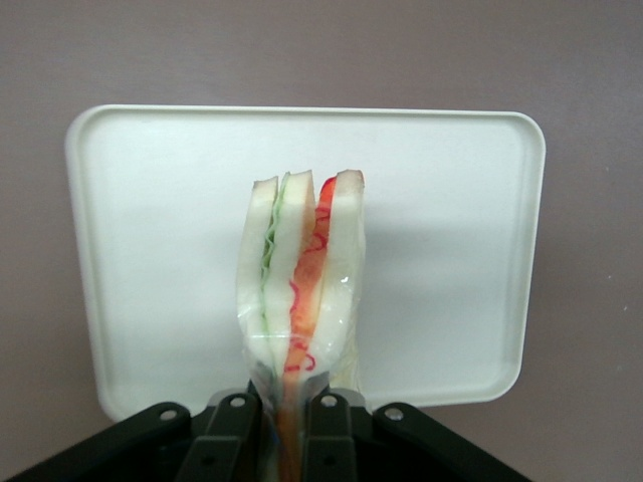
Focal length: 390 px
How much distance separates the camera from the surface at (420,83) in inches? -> About 12.3 inches
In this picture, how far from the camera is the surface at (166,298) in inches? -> About 12.7 inches
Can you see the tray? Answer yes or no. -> Yes
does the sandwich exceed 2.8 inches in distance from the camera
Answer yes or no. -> Yes
